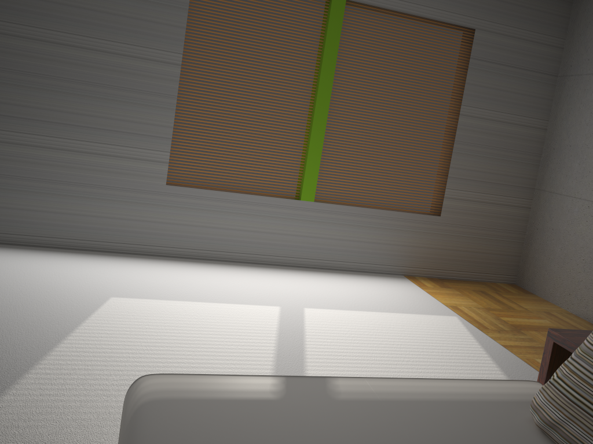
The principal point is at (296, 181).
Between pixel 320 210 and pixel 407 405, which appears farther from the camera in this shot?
pixel 320 210

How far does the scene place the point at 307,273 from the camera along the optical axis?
16.0 ft

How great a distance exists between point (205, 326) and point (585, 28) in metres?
4.69

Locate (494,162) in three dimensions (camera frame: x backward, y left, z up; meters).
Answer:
(-5.41, -2.10, 0.19)

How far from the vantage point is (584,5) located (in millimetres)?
5230

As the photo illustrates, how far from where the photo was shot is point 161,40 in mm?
4416

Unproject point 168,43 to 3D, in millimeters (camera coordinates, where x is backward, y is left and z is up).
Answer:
(-4432, 1110, 1197)

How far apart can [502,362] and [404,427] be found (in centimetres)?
225

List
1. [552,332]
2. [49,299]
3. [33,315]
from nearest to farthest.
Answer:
1. [552,332]
2. [33,315]
3. [49,299]

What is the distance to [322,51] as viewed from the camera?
4.84 metres

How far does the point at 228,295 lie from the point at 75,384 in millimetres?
1614

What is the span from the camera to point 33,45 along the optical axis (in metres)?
4.18

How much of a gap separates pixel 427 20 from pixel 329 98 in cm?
129

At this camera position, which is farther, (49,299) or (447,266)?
(447,266)

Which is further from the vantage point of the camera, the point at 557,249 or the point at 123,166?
the point at 557,249

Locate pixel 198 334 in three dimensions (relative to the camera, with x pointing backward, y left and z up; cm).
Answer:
(-317, 60, -95)

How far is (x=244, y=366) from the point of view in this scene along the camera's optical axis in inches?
112

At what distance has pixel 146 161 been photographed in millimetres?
4525

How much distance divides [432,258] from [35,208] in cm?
384

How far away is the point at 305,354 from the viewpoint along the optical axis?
3.12m

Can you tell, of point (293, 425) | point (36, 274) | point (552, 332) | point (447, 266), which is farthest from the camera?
point (447, 266)

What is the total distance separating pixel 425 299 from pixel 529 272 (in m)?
1.61

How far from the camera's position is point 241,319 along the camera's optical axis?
3.51 m
